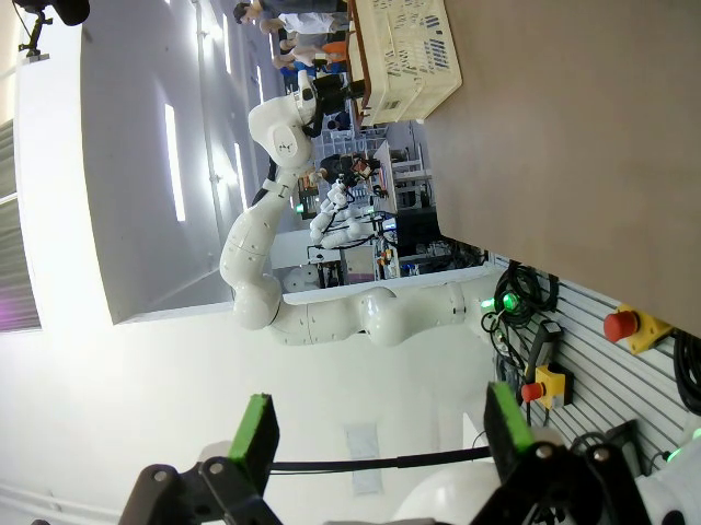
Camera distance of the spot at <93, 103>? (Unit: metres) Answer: 2.104 m.
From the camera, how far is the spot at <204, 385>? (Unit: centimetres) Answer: 221.4 cm.
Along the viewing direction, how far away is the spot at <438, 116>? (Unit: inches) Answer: 39.0 in.
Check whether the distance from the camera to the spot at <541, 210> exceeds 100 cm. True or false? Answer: False.
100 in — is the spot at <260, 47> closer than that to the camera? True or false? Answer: False.
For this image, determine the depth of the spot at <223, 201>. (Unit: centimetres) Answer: 496.1 cm.
